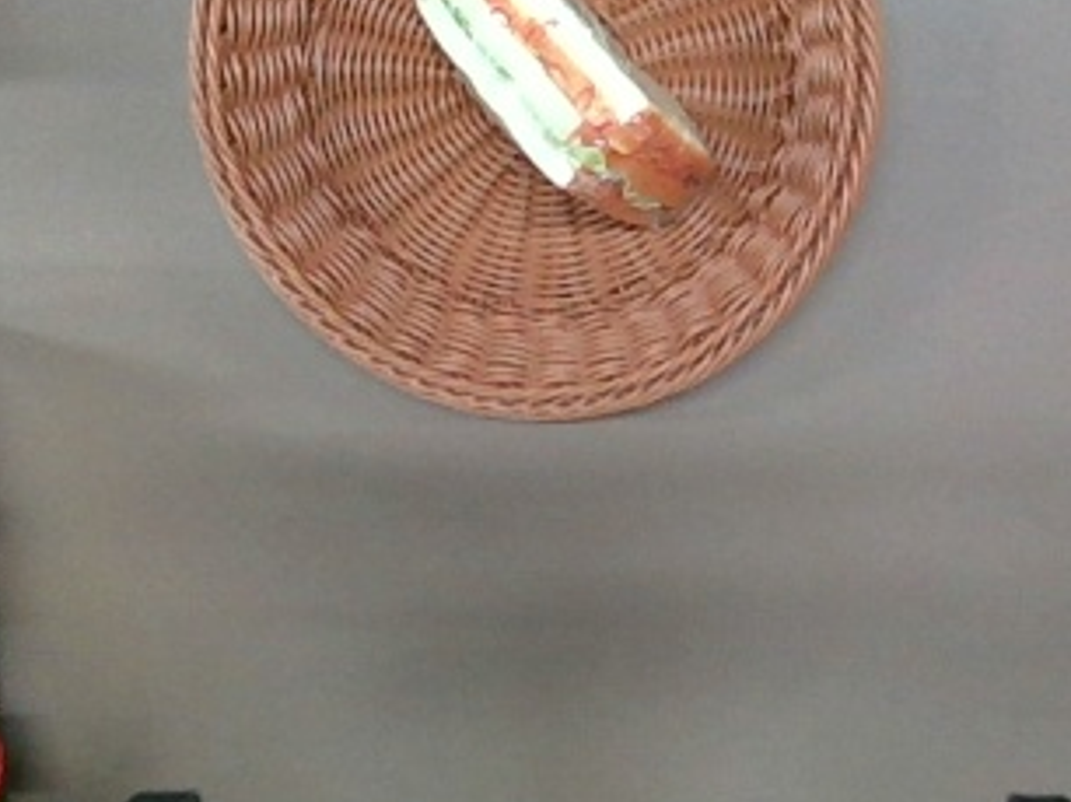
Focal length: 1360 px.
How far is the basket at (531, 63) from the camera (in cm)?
57.4
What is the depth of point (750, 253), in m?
0.614
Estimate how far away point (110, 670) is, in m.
0.688
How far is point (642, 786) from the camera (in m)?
0.703
